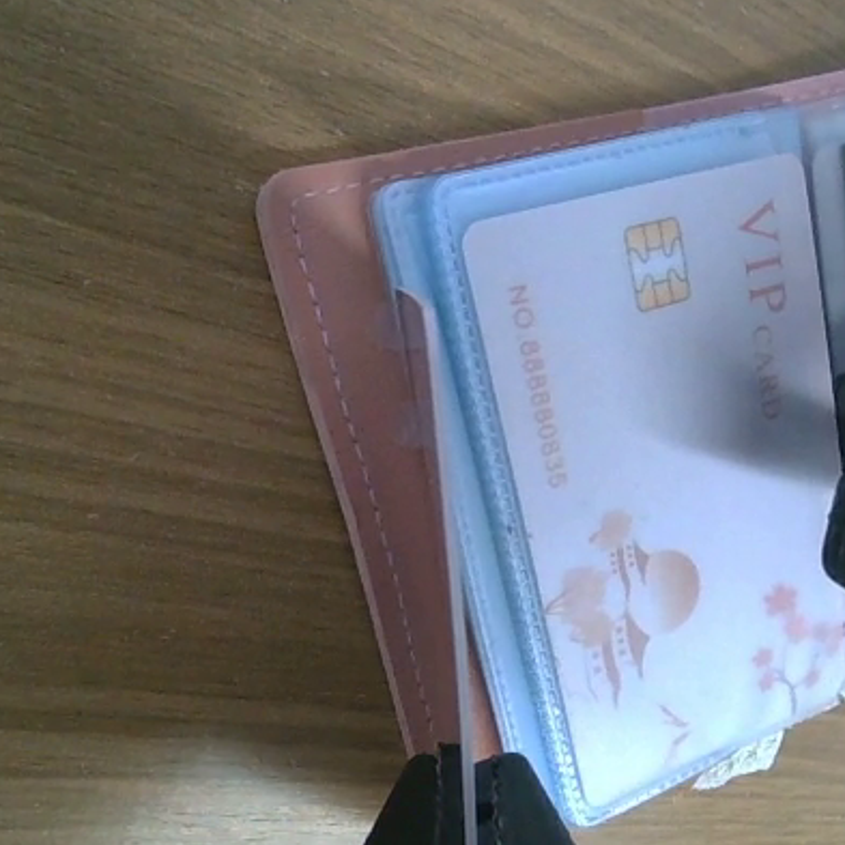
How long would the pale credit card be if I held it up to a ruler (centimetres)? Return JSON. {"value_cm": 9}
